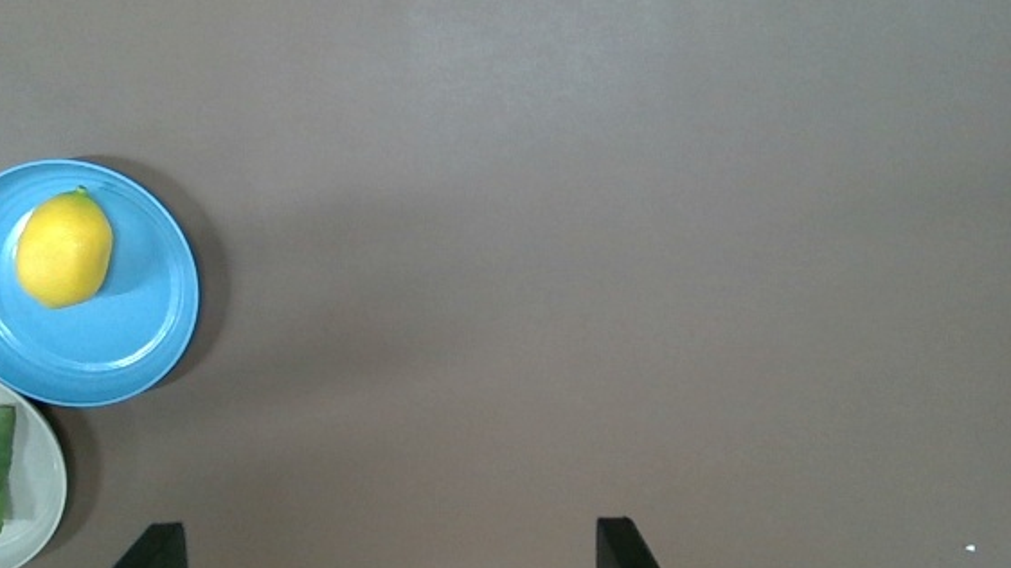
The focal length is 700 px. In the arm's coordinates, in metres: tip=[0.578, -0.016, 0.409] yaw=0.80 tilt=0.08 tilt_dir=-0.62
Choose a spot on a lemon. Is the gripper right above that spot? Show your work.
Lemon: at (65, 238)
Spot straight below the gripper: (414, 250)
Gap right in the picture ≈ -0.248 m
Gap up in the picture ≈ 0.024 m
Picture right, in the arm's axes = (cos(yaw), sin(yaw)) = (cos(0.80), sin(0.80)) = (0.697, 0.717)
Picture up, in the arm's axes = (-sin(yaw), cos(yaw)) = (-0.717, 0.697)
Move = gap right × picture right + gap up × picture up = -0.248 × (0.697, 0.717) + 0.024 × (-0.717, 0.697) = (-0.190, -0.161) m
New position = tip + move = (0.578, -0.016) + (-0.190, -0.161) = (0.388, -0.177) m
Length of the move = √((-0.190)² + (-0.161)²) = 0.249 m
Lined up (within 0.02 m)? 0.249 ≥ 0.02, so no
